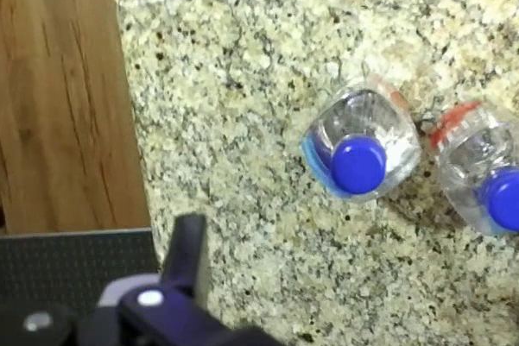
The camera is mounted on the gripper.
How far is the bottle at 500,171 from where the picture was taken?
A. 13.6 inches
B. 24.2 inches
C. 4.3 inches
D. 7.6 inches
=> A.
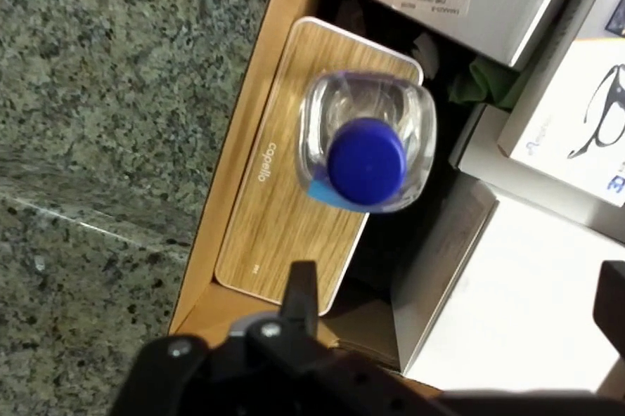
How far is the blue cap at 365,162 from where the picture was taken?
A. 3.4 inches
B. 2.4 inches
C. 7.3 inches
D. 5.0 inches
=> C.
